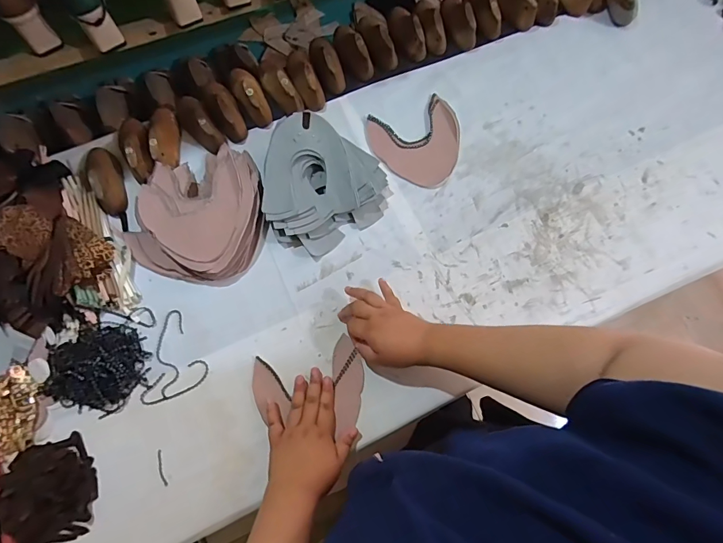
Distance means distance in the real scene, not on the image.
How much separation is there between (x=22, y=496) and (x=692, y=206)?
111.9 cm

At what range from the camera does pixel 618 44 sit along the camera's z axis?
82.6 centimetres

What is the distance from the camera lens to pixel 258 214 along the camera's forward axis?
65.1cm

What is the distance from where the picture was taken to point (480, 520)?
0.24 meters

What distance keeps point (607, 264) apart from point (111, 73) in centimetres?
110.9

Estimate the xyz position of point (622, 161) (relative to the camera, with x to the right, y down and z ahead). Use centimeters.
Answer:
(47.6, -20.1, 72.8)

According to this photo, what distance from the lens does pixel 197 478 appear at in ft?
1.82

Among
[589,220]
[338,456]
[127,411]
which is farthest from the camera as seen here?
[589,220]

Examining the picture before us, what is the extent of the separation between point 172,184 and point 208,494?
0.48 meters

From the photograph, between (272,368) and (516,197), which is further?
(516,197)

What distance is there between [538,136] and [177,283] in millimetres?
693

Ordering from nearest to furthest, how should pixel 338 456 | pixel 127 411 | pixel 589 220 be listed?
pixel 338 456, pixel 127 411, pixel 589 220

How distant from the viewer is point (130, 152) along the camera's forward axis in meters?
0.67

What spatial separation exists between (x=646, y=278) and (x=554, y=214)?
0.564ft

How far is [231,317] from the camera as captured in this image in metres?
0.64

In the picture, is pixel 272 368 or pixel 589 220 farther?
pixel 589 220

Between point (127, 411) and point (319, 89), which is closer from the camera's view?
point (127, 411)

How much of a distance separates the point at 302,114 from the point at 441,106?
0.880ft

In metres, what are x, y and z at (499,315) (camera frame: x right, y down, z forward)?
(0.218, 0.069, 0.631)

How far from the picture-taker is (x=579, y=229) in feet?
2.24

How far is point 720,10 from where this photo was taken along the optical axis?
2.748 feet

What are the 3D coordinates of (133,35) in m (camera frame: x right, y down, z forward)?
(-0.392, -0.406, 0.687)

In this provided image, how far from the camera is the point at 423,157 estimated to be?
2.393 feet
